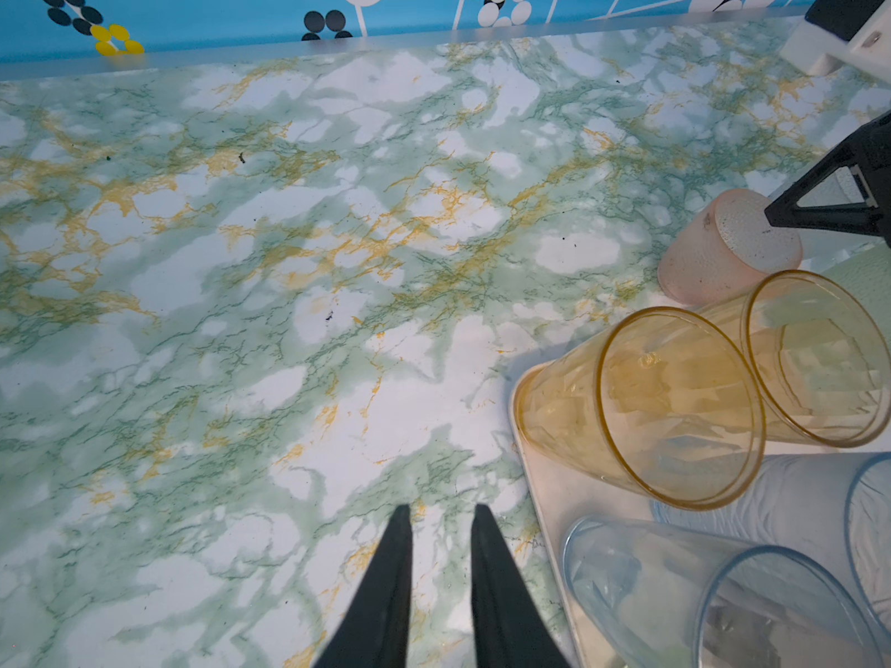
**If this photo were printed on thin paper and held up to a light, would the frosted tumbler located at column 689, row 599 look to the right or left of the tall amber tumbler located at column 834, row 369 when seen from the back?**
right

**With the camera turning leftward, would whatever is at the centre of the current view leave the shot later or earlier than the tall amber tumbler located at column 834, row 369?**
later

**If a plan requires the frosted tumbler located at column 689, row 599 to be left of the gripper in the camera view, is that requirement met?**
no

